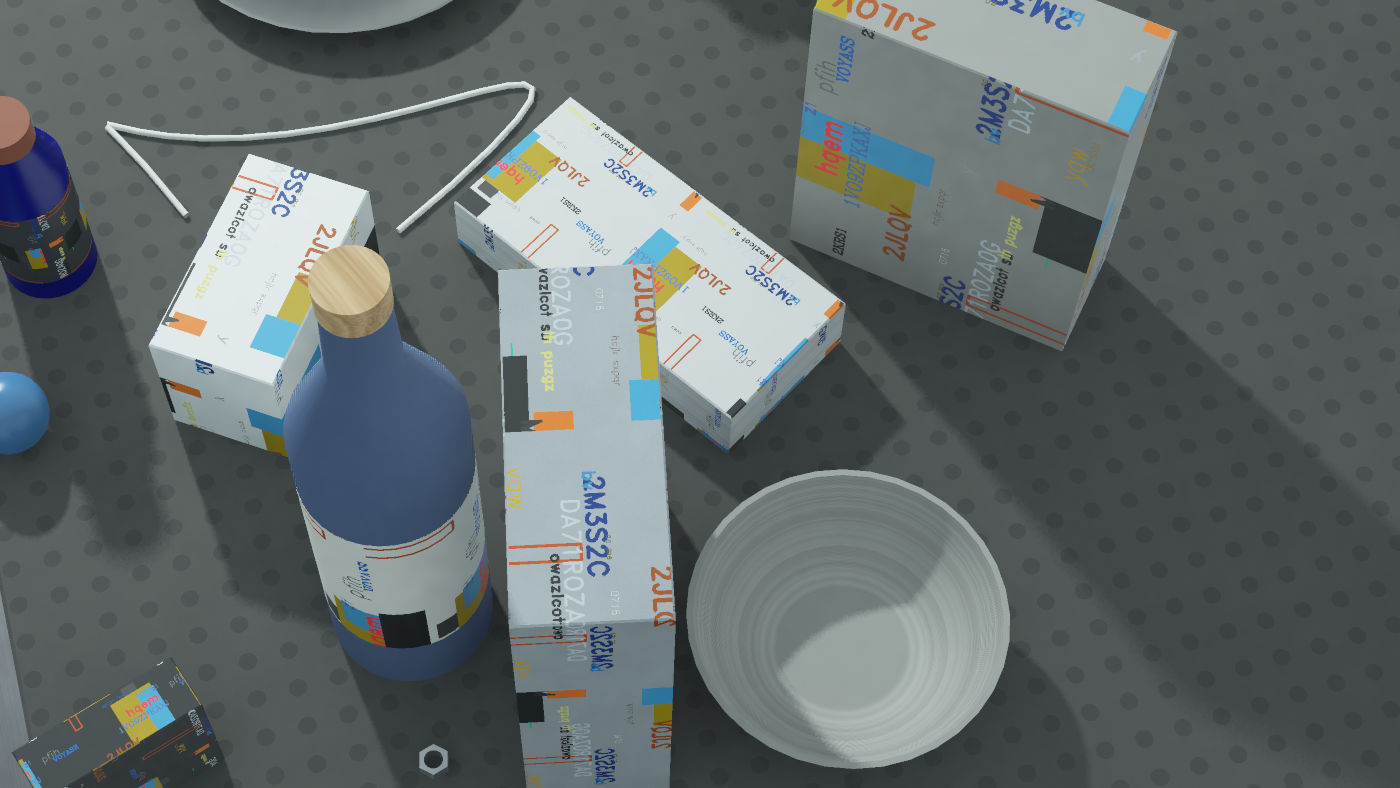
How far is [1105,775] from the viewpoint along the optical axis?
1150mm

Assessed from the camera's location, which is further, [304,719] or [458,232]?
[458,232]

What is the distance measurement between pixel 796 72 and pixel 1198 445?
0.965 feet

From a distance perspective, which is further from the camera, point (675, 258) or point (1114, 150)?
point (675, 258)

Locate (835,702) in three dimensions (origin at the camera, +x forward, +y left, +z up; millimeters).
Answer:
(1160, -63, -143)

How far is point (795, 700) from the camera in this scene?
1.159 meters

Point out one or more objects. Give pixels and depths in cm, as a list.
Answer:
- bottle [387,481]: 99.2 cm

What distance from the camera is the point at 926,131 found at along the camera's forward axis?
3.774ft

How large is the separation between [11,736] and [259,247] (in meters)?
0.763

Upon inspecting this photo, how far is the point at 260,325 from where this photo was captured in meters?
1.165

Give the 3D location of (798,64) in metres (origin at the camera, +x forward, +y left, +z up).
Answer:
(1.335, -0.053, 0.176)

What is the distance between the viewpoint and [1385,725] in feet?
3.823

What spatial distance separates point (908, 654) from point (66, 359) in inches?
17.33

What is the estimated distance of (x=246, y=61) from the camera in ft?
4.356

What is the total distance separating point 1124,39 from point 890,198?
0.153 meters

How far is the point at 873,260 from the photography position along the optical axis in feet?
4.145

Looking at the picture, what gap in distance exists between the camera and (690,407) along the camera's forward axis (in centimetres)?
121.5
